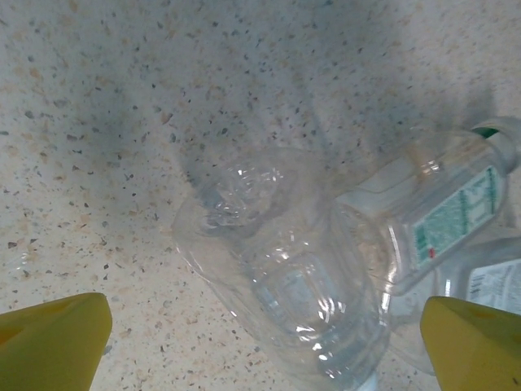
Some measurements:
how much further does the gripper need to advance to be level with the green-labelled bottle seen at (440, 212)
Reply in plain English. Answer: About 2.7 inches along the axis.
Is the separation between the white-labelled bottle seen at (496, 285) and the tool tip below 6 inches? True or false? Answer: False
How big is the sideways gap from the hand to the green-labelled bottle seen at (440, 212), and which way? Reply in plain English. Answer: Estimate: 3.4 inches to the right.
